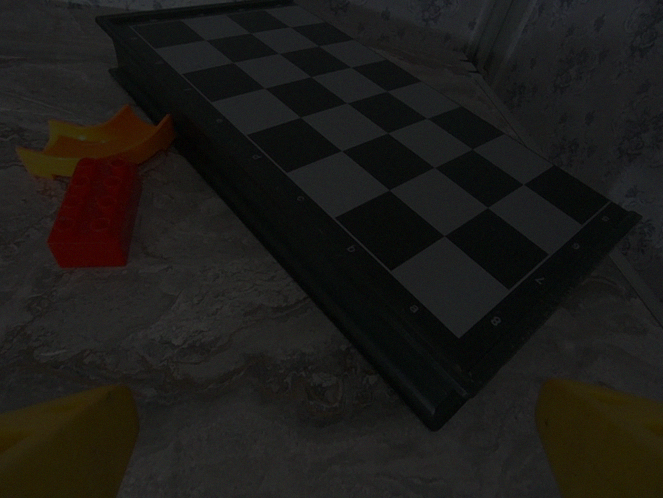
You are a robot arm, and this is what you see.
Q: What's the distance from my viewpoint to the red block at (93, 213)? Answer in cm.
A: 20.6 centimeters
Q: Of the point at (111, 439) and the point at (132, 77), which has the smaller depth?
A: the point at (111, 439)
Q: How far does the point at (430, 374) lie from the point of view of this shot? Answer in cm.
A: 16.5 centimeters
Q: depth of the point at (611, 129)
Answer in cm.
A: 37.0 centimeters
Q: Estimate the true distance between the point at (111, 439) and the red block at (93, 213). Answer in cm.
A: 15.5 centimeters
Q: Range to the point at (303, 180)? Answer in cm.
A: 21.5 centimeters
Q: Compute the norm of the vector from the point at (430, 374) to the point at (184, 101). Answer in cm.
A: 21.0 centimeters
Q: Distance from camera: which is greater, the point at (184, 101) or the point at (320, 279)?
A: the point at (184, 101)
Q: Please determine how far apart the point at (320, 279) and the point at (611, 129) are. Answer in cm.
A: 33.4 centimeters
